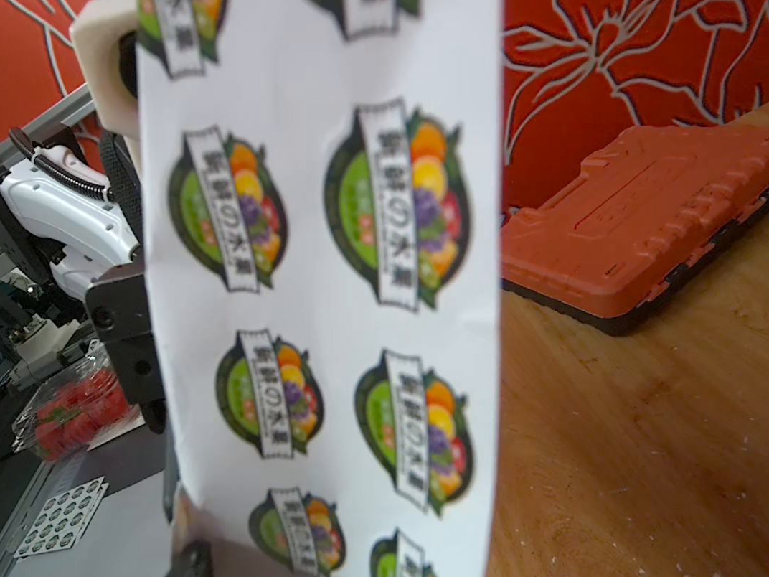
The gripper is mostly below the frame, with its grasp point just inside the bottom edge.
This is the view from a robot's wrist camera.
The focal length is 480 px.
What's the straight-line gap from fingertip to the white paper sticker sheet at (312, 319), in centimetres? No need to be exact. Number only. 5
